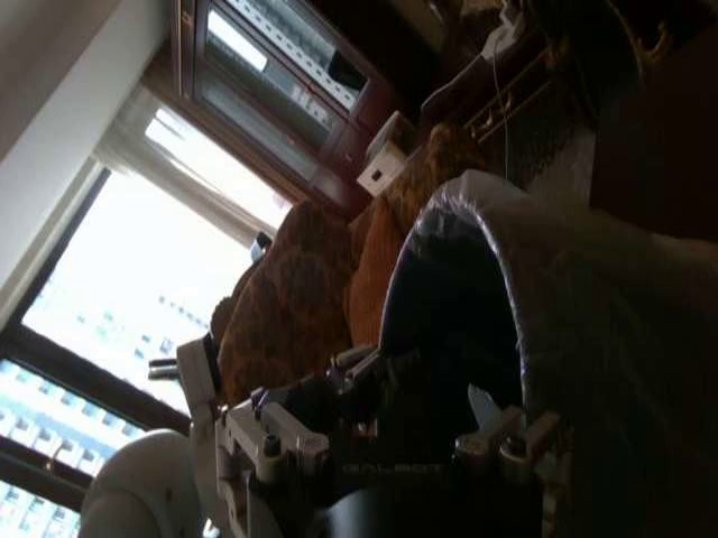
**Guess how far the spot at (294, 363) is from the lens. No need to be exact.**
1.4 meters

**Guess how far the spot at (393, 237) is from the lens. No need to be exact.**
1.2 meters

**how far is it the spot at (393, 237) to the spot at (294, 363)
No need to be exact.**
0.5 meters

